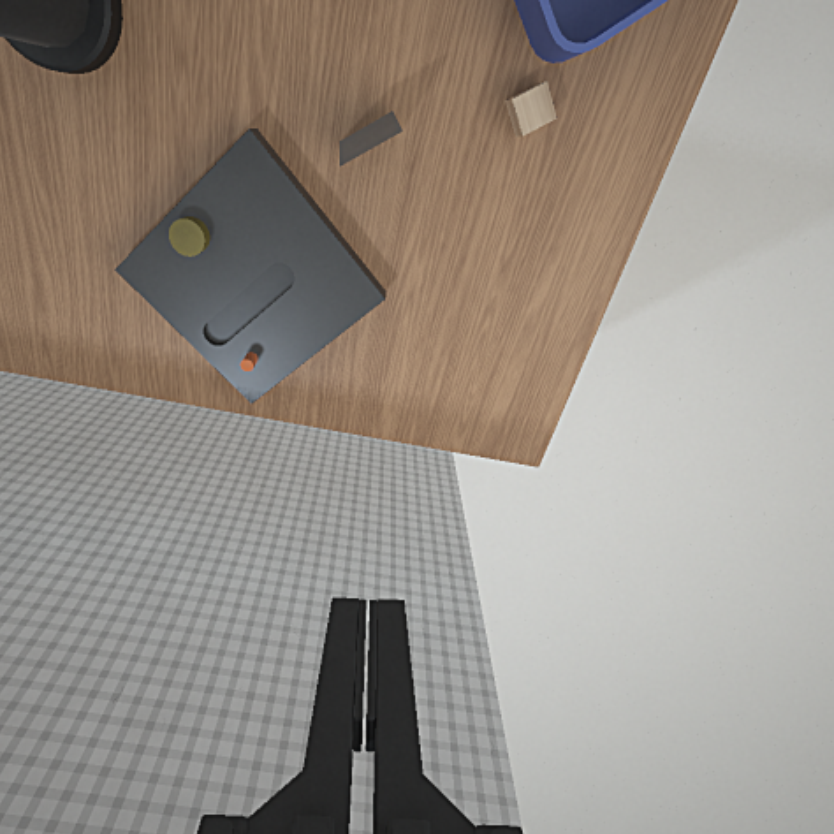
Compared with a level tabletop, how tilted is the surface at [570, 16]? 0°
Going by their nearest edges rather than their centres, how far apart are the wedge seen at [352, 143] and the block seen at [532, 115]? 3 in
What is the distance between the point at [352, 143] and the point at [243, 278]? 5 in
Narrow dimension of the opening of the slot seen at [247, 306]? 1 in
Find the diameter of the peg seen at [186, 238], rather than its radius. 1 in
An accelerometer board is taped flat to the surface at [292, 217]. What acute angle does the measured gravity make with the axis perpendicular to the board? 0°
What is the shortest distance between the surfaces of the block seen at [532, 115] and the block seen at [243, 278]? 6 in
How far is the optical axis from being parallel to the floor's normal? 29°
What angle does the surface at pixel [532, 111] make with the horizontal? 0°
